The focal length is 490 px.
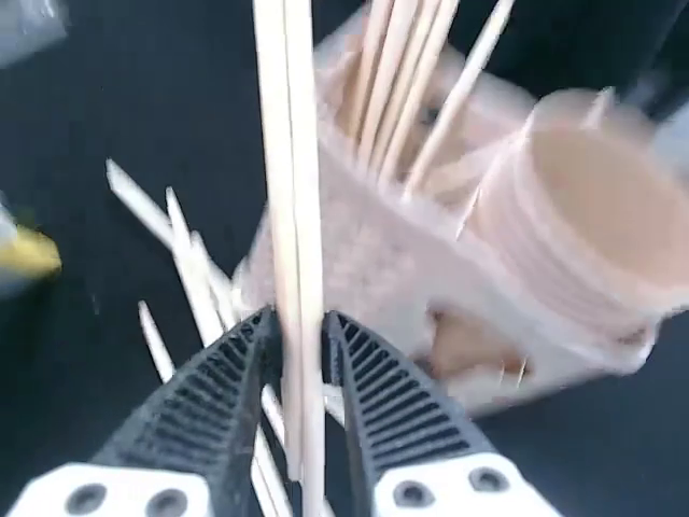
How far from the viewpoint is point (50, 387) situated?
0.763 ft

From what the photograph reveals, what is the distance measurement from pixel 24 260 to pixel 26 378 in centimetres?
6.0

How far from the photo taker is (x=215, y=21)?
14.99 inches

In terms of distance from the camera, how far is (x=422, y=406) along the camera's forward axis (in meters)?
0.09

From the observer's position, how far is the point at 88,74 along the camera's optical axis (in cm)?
32.1

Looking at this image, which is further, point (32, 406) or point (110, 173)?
point (110, 173)

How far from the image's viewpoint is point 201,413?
3.55 inches

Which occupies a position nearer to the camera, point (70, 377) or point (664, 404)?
point (70, 377)

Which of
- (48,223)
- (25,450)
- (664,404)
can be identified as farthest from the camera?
(664,404)

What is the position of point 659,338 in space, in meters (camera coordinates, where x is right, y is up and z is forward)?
(0.240, -0.065, 0.366)

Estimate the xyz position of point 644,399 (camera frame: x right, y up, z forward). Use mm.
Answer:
(210, -102, 337)

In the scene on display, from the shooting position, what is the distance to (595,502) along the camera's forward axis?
11.53 inches

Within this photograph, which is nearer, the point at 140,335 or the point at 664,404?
the point at 140,335

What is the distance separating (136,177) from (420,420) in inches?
10.08

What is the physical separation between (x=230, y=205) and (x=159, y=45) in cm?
14.1

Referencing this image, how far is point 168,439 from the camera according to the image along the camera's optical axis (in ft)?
0.27

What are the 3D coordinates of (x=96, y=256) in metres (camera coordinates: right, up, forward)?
(-0.131, -0.003, 0.265)

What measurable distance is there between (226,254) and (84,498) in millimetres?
221

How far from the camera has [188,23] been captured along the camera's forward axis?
37.1 cm

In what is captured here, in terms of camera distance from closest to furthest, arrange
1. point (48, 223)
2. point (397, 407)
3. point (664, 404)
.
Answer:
point (397, 407) < point (48, 223) < point (664, 404)

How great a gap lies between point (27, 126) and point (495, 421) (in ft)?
1.07

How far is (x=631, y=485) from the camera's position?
305mm

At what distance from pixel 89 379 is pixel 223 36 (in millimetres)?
267
